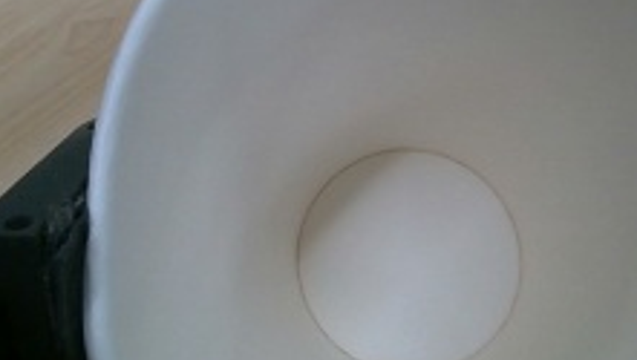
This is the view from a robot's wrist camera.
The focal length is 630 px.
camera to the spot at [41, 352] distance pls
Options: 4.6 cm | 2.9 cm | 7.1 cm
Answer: 7.1 cm
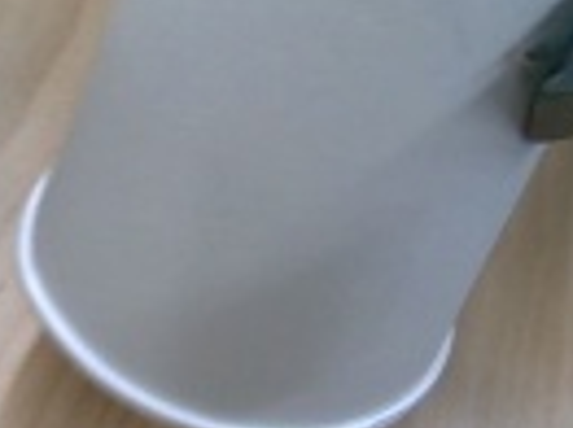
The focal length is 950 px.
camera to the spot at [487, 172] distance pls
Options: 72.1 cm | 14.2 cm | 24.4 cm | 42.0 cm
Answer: 14.2 cm
